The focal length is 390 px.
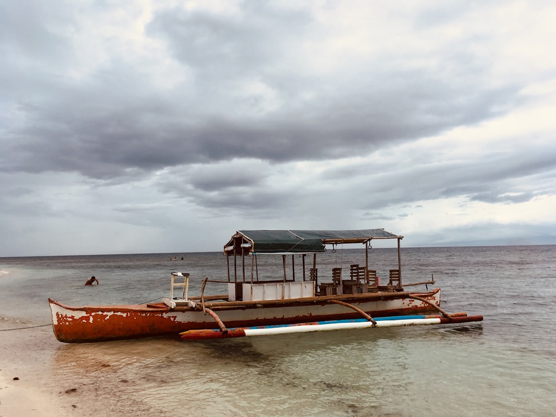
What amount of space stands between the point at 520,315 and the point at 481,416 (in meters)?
14.3

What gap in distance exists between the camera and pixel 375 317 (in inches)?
658

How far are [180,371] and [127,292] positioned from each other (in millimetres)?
25573

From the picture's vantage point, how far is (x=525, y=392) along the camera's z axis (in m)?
9.34

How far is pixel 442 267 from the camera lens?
58750 millimetres

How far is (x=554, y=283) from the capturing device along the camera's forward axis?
34.2 metres

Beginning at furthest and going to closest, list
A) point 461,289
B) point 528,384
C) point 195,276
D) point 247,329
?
point 195,276
point 461,289
point 247,329
point 528,384

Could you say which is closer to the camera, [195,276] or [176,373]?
[176,373]

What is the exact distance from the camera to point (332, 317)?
15.8 metres

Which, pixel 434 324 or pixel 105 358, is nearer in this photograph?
pixel 105 358

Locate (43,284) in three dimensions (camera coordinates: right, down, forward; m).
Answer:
(-24.36, 7.89, 40.97)

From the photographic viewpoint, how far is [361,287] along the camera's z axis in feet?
54.2

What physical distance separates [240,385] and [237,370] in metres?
1.18

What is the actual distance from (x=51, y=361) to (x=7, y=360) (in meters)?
1.37

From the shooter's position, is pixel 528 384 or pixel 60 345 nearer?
pixel 528 384

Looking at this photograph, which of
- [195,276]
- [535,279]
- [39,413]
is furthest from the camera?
[195,276]

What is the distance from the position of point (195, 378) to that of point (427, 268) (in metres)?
54.6

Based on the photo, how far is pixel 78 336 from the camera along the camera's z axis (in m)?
12.7

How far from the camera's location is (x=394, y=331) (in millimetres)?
15898

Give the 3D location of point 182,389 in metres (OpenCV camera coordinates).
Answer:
(-2.16, 4.10, 8.92)

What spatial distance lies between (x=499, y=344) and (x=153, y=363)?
459 inches

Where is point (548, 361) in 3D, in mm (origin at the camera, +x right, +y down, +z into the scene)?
(8134, 4598, 11883)

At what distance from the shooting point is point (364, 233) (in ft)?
54.9
